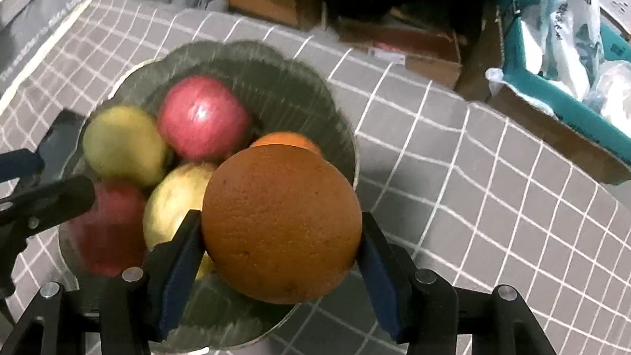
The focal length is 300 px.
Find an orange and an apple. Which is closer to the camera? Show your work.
Orange: at (281, 214), depth ≈ 8.9 cm
Apple: at (201, 119), depth ≈ 19.8 cm
Compare the depths: 8.9 < 19.8
Closer: orange
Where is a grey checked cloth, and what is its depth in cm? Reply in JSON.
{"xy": [482, 204], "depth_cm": 18.2}
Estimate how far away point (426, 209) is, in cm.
18.1
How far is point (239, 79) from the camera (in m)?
0.272
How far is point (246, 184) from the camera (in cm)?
9.9
